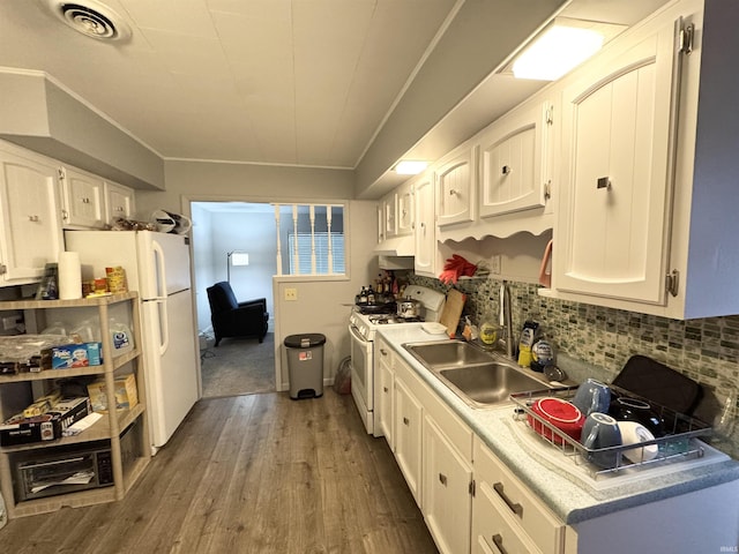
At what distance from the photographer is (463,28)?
1211 mm

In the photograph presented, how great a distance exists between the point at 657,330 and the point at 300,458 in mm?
2201

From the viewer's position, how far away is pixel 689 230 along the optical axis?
741 mm

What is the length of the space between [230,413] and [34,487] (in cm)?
129

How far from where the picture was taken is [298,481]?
6.88 feet

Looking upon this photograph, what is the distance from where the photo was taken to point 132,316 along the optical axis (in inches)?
91.0

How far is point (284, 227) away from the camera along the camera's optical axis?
6.55 m

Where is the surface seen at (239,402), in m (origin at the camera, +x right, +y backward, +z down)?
(-1.27, -3.22, 1.23)

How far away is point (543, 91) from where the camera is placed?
3.79 ft

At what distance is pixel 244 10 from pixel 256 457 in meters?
2.58

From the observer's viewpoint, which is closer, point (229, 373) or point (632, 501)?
point (632, 501)

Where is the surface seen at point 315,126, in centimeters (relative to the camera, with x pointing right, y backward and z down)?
(-39, -240, -110)

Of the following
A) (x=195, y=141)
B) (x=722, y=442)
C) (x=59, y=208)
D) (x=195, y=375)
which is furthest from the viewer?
(x=195, y=375)

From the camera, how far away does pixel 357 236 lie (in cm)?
358

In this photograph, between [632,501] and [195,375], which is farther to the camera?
[195,375]

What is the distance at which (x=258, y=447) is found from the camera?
97.6 inches

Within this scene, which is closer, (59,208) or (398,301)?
(59,208)

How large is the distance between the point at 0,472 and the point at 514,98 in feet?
10.3

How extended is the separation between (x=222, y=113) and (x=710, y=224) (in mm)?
2446

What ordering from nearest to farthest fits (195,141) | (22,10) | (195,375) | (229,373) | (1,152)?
1. (22,10)
2. (1,152)
3. (195,141)
4. (195,375)
5. (229,373)

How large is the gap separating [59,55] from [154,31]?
561mm

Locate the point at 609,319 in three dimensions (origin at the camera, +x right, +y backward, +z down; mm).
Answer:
(925, -1272, 163)

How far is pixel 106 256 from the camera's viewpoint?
221 cm
